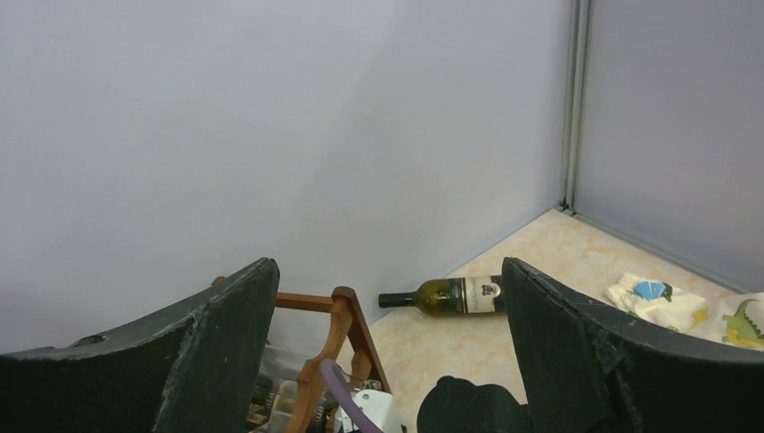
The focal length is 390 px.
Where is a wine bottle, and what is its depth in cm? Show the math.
Location: (447, 297)
Endpoints: (439, 278), (441, 314)
Span in the image = sqrt((441 - 439)^2 + (314 - 278)^2) = 36 px
Physical span ≈ 6.9 cm
Distance from the camera = focal length * physical span / span in the image = 390 * 6.9 / 36 = 74.8 cm
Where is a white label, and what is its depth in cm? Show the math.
Location: (481, 289)
Endpoints: (482, 277), (482, 312)
Span in the image = 312 - 277 = 35 px
Physical span ≈ 6.5 cm
Distance from the camera = focal length * physical span / span in the image = 390 * 6.5 / 35 = 72.4 cm
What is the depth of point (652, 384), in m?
0.064
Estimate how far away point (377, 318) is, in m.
0.818
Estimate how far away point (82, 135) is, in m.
0.448
